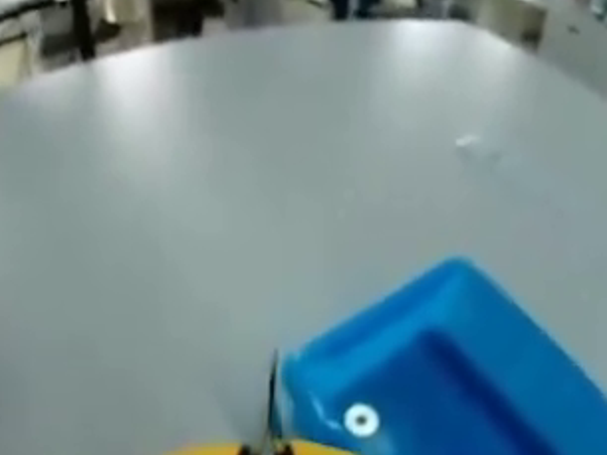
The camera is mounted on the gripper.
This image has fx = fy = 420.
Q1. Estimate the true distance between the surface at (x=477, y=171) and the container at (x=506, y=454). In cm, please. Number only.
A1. 28.2

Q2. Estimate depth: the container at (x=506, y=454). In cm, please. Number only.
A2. 19.3

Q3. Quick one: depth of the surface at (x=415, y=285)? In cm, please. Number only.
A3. 21.7

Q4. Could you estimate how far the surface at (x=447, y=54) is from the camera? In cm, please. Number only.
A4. 69.2

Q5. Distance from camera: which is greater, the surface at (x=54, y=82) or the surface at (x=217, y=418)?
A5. surface at (x=54, y=82)

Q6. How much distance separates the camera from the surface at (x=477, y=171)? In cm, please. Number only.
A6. 40.1

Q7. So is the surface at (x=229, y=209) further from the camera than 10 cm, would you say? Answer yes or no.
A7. Yes.

